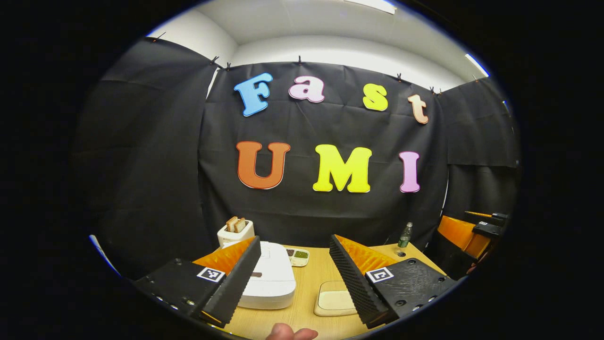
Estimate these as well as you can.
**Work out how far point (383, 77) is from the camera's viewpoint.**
713 millimeters

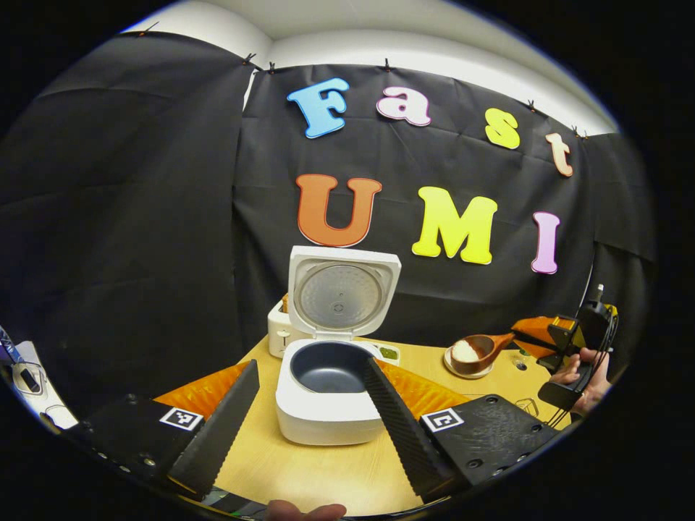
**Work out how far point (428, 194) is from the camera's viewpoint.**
776 millimeters

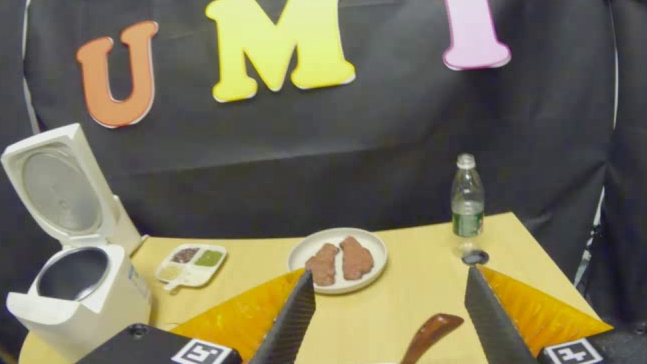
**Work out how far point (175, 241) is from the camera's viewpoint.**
799 millimeters

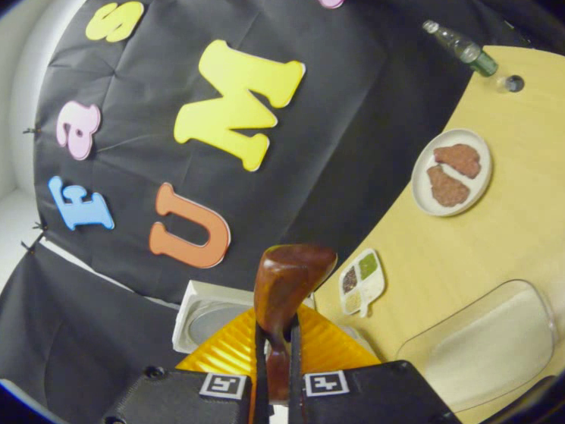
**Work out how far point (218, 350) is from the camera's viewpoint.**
87 millimeters

